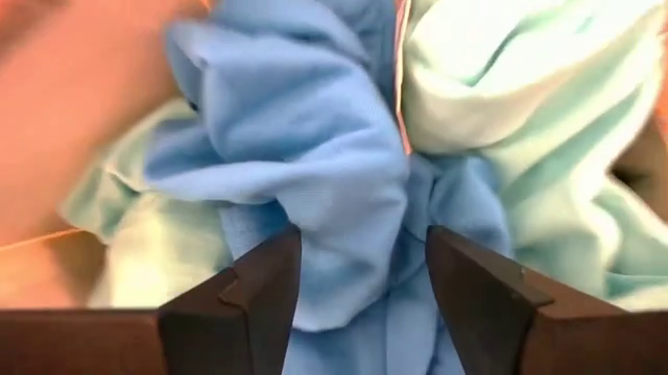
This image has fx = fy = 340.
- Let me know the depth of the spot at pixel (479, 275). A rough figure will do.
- About 0.08m.
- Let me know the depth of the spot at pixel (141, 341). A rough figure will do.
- About 0.03m.
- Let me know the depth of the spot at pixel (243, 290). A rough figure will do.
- About 0.07m.
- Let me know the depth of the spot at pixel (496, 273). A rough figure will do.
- About 0.07m.
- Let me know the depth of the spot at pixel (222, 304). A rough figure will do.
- About 0.06m.
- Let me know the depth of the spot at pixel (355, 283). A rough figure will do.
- About 0.12m.
